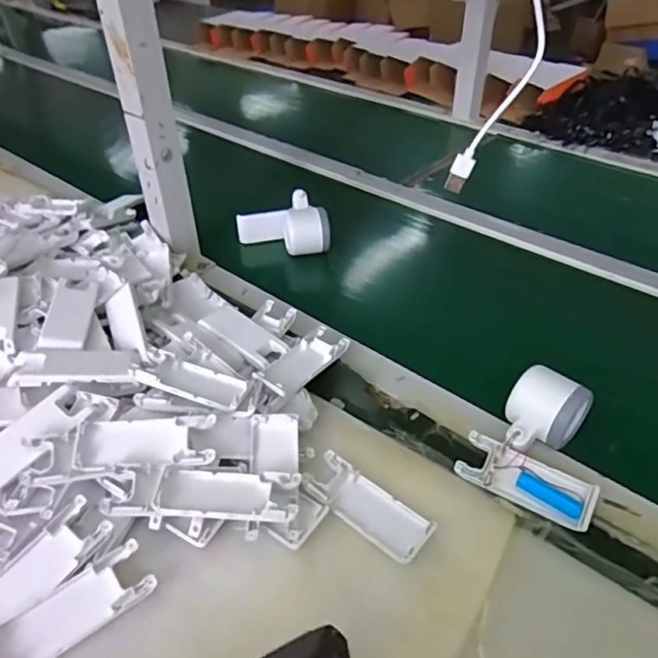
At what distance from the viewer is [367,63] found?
4.323 ft

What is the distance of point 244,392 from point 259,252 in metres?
0.339

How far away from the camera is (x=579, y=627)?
374 mm

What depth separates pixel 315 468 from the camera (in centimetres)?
45.8

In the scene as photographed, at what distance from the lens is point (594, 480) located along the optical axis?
47.1 cm

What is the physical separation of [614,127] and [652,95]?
0.558ft

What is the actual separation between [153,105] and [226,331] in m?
0.260

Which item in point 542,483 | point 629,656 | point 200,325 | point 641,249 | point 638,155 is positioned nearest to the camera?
point 629,656

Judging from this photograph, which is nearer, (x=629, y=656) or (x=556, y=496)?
(x=629, y=656)

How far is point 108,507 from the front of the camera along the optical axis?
400 millimetres

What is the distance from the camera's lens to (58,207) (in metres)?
0.781

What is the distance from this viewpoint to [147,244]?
0.687 m

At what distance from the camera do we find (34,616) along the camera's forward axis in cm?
37.5

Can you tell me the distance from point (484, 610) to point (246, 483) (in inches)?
7.46

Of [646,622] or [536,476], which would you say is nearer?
[646,622]

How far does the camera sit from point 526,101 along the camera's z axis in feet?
3.623

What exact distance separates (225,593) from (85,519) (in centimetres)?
12.6

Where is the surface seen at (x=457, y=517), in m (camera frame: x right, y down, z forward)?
(0.099, 0.145, 0.437)

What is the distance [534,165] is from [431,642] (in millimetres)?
767

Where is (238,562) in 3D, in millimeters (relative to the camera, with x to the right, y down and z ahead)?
(-66, 170, 413)

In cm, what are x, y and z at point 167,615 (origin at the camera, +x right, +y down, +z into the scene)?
(-11.0, 19.6, 38.7)

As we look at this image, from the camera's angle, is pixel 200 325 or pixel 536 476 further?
pixel 200 325

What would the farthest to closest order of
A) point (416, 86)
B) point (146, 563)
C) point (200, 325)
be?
1. point (416, 86)
2. point (200, 325)
3. point (146, 563)
